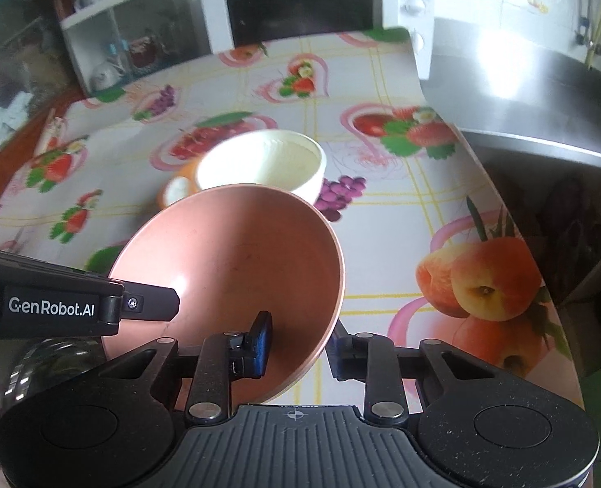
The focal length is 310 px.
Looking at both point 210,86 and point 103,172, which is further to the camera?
point 210,86

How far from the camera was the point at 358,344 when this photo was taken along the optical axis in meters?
0.10

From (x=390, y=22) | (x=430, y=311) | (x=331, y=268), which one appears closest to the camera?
(x=331, y=268)

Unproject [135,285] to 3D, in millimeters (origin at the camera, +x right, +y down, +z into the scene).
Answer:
(-71, 18, 119)

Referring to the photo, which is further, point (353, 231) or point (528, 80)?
point (528, 80)

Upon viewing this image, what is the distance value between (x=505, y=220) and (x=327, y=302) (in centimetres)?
20.6

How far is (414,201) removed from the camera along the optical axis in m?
0.29

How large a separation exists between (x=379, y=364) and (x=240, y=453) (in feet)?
0.15

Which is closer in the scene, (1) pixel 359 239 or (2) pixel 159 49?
(1) pixel 359 239

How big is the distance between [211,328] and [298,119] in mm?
353

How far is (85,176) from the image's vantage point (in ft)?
1.28

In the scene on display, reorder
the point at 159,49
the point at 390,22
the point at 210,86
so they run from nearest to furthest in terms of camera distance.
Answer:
1. the point at 390,22
2. the point at 210,86
3. the point at 159,49

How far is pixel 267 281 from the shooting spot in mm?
156

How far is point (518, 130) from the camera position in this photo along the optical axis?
1.398ft

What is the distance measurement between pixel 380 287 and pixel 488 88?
0.64m

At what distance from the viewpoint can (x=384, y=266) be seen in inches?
9.74

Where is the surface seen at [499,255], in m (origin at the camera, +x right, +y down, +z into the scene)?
(0.167, 0.009, 0.221)

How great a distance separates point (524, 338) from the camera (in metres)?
0.17

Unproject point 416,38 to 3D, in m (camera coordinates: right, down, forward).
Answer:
(0.212, -0.376, 0.443)

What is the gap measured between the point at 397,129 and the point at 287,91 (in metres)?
0.21

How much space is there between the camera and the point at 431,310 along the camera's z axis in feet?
0.71

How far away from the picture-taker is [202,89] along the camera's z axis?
0.51 meters

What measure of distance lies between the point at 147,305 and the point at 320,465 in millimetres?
107
